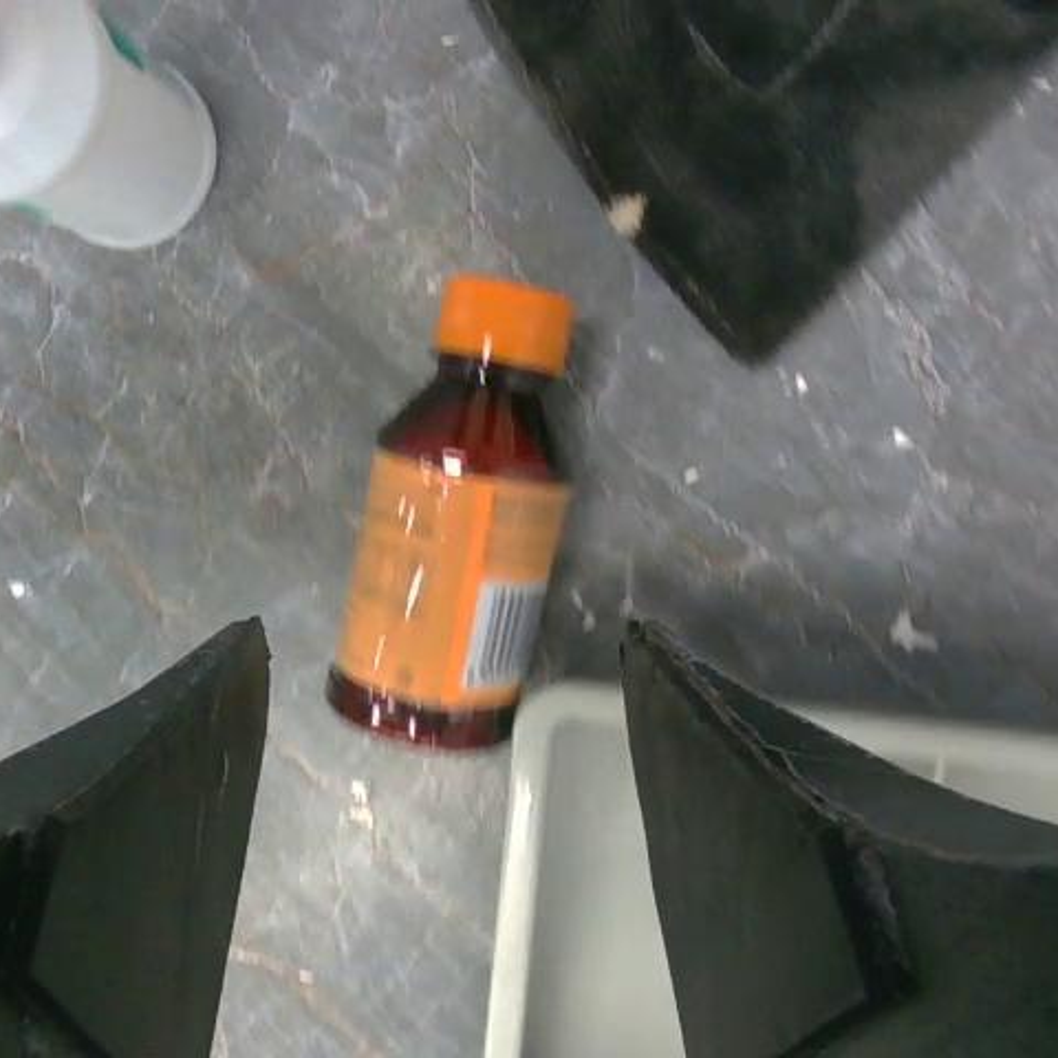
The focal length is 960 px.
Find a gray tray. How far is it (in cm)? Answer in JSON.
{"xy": [521, 882], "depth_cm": 20.9}
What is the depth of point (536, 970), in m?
0.247
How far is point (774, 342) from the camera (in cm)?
21.6
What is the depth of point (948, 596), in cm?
22.3
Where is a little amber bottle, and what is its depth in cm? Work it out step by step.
Pixel: (450, 552)
Endpoints: (416, 744), (513, 283)
Span in the image = sqrt((513 - 416)^2 + (744 - 283)^2) = 471 px
Physical span ≈ 9.8 cm
Distance = focal length * physical span / span in the image = 960 * 9.8 / 471 = 20.0 cm
